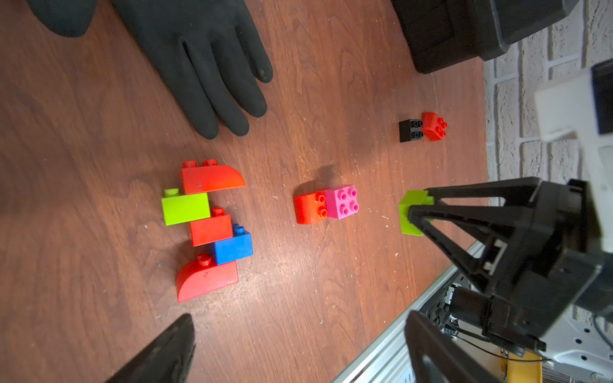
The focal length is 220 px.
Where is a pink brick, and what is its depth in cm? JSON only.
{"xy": [341, 197], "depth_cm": 24.4}
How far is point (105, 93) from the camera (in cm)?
16.0
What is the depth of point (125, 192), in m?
0.169
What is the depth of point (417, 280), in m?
0.410
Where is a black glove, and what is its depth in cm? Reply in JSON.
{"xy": [199, 40], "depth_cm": 16.9}
